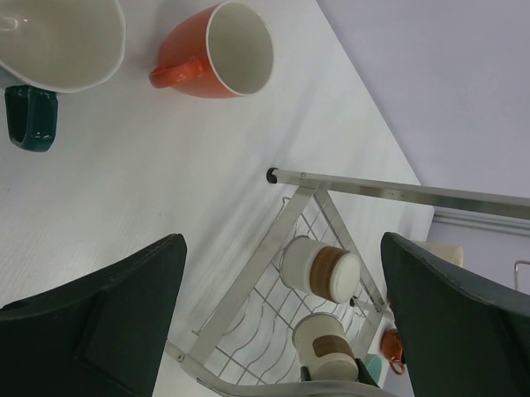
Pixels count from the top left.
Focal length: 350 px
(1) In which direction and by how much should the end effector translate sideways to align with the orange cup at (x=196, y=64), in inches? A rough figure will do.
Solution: The lateral shift required before the jaws line up with the orange cup at (x=196, y=64) is 3in to the left.
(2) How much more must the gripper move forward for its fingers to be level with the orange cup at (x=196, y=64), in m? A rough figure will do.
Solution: The axial distance from the jaws to the orange cup at (x=196, y=64) is 0.19m.
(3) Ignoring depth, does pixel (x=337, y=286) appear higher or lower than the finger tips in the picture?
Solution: Pixel (x=337, y=286) is lower in the picture.
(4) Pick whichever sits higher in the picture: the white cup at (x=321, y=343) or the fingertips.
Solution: The fingertips are higher in the picture.
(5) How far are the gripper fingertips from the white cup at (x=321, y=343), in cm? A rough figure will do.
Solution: The straight-line distance between the gripper tips and the white cup at (x=321, y=343) is 35cm.
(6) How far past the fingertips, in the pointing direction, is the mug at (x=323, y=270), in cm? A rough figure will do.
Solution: The approach-axis offset between the TCP and the mug at (x=323, y=270) is 12cm.
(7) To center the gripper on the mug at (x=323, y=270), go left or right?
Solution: The lateral correction needed for the mug at (x=323, y=270) is to the right.
